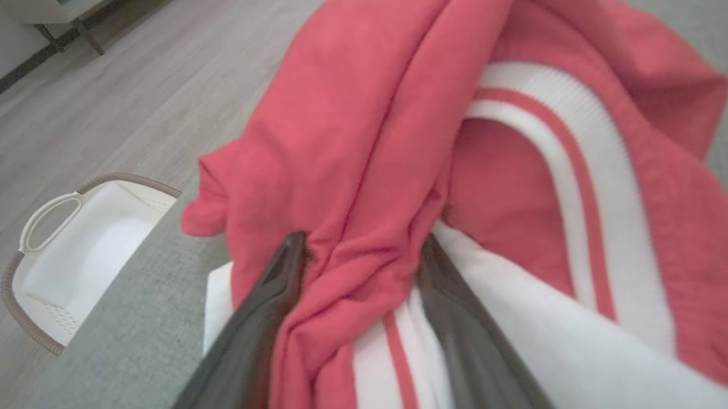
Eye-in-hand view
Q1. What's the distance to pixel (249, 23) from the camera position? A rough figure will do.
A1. 1109 millimetres

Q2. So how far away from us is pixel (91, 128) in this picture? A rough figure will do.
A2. 874 millimetres

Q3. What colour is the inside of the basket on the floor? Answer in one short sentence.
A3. The inside of the basket is white.

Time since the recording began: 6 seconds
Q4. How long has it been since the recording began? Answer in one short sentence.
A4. It has been 6 seconds since the recording began.

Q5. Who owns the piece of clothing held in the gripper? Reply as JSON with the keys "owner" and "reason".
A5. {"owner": null, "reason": "The photo doesn't show who the clothing belongs to."}

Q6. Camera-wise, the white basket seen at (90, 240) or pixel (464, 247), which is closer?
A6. pixel (464, 247)

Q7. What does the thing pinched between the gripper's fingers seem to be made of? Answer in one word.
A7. Fabric

